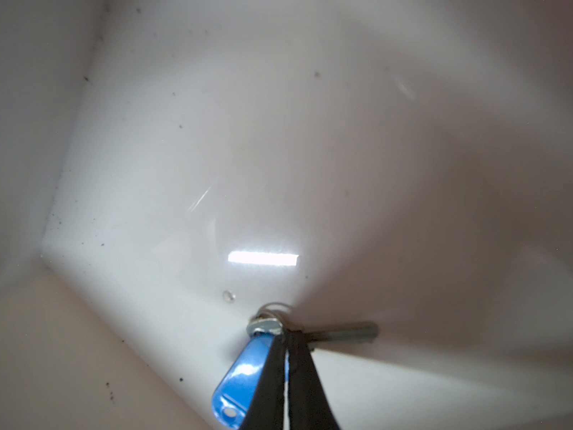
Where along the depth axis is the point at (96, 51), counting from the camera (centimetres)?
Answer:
Estimated at 8.3 cm.
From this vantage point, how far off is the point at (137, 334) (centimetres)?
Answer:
14.1 cm.
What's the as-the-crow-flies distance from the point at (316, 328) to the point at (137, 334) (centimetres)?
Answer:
About 11.0 cm, straight-line.
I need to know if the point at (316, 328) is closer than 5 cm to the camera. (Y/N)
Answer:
N
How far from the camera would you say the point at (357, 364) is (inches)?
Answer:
I'd estimate 3.8 in.
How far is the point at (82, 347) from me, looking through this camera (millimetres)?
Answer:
Somewhere near 137 mm.
